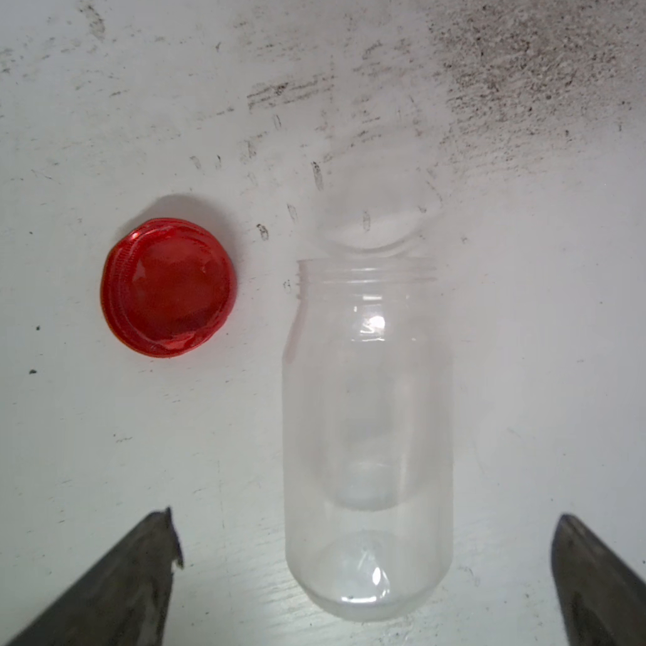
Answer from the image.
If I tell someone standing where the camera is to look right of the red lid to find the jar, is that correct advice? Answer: Yes
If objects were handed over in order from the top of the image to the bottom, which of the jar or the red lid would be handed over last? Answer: The jar
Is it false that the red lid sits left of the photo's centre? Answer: No
